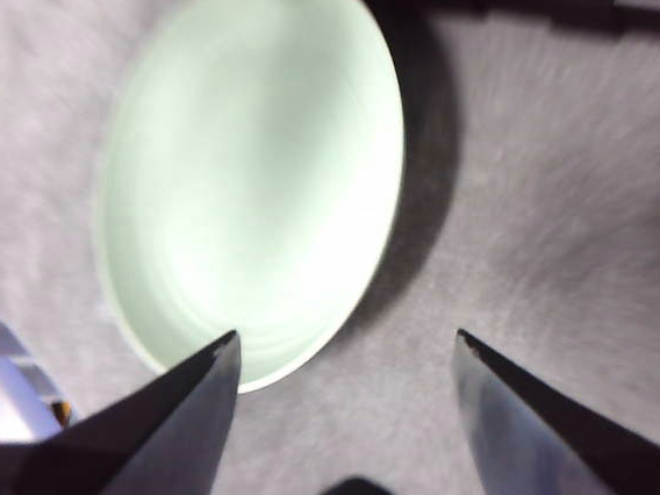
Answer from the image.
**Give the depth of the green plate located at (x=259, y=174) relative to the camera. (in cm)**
The range from the camera to the green plate located at (x=259, y=174) is 26.8 cm.

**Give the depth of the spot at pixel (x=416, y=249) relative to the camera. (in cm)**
The range from the camera to the spot at pixel (x=416, y=249) is 21.4 cm.

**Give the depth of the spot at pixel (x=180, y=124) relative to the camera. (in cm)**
The range from the camera to the spot at pixel (x=180, y=124) is 29.9 cm.

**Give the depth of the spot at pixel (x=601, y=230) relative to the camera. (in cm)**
The range from the camera to the spot at pixel (x=601, y=230) is 17.3 cm.

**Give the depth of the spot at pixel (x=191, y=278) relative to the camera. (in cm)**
The range from the camera to the spot at pixel (x=191, y=278) is 28.7 cm.

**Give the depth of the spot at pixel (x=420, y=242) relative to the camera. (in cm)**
The range from the camera to the spot at pixel (x=420, y=242) is 21.3 cm.

